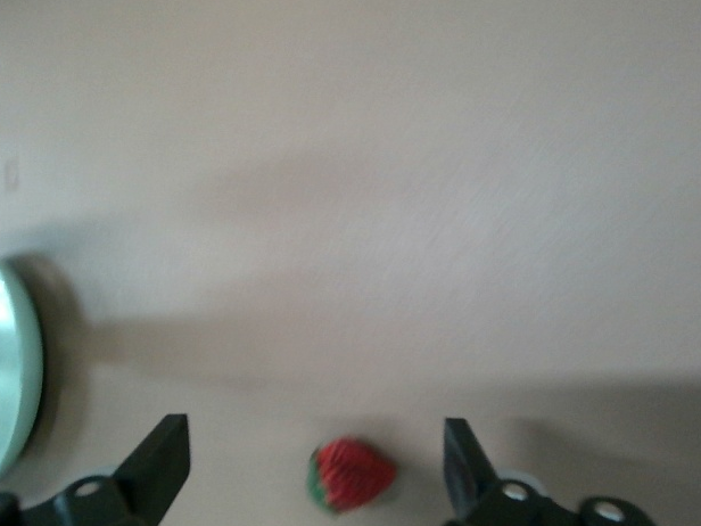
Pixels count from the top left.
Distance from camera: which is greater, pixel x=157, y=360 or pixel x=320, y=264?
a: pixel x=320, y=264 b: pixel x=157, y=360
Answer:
b
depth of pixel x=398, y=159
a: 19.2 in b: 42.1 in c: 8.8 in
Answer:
c
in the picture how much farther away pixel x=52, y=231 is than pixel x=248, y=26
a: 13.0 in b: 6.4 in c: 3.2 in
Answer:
c
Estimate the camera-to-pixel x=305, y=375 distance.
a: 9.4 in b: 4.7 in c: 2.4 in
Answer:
a
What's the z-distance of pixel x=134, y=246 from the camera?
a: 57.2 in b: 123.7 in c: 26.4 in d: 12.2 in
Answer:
d
